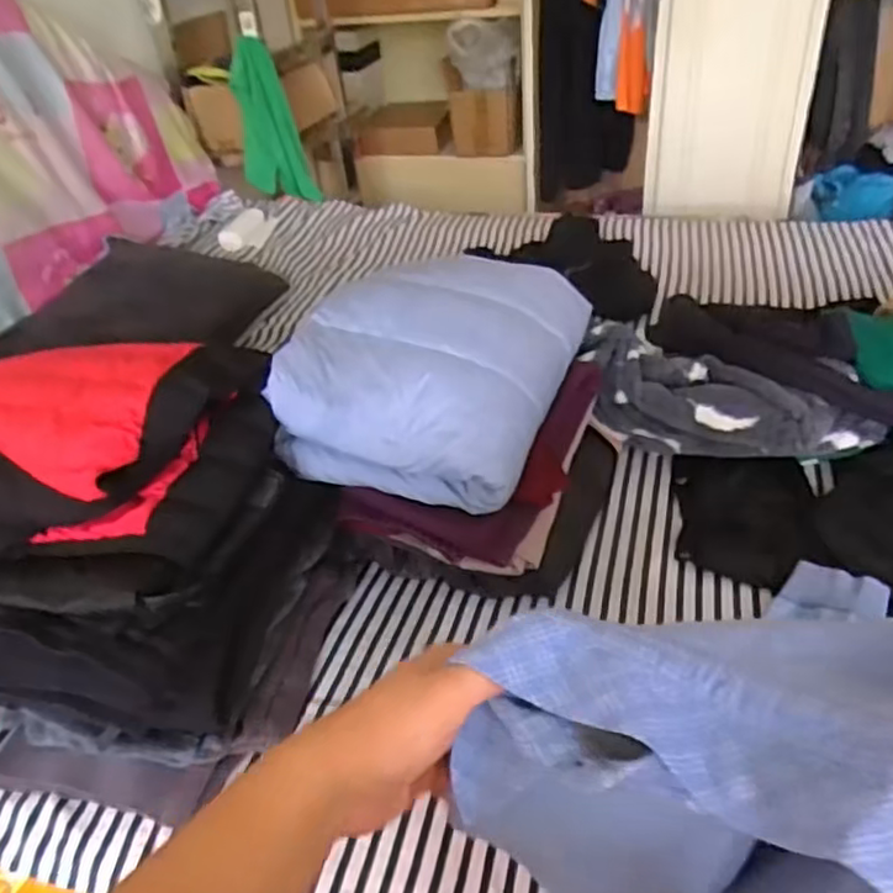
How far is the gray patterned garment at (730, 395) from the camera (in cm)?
95.3
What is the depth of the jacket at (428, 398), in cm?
83.6
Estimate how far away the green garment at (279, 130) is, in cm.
177.9
